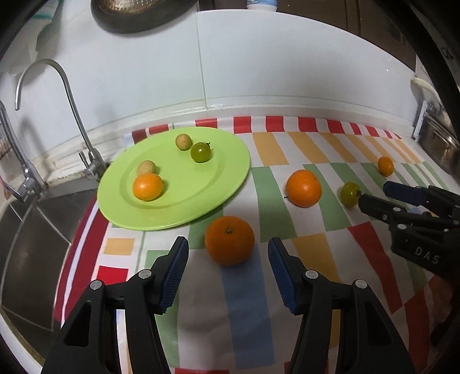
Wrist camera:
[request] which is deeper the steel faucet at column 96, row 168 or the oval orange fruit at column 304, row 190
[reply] That's the steel faucet.
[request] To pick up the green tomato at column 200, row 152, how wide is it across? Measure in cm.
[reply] The green tomato at column 200, row 152: about 2.8 cm.
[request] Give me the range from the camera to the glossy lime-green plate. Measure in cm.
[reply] Roughly 20.7 cm.
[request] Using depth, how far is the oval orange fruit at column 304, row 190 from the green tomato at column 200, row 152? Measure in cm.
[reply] Roughly 14.2 cm.
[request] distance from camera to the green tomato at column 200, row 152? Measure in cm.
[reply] I'd say 23.1 cm.
